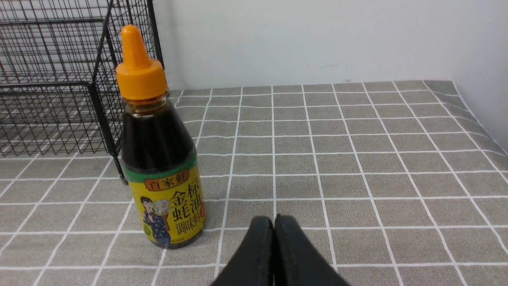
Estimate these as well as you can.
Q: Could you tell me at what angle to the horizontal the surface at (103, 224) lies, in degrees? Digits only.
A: 0
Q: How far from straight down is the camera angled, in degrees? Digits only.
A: 57
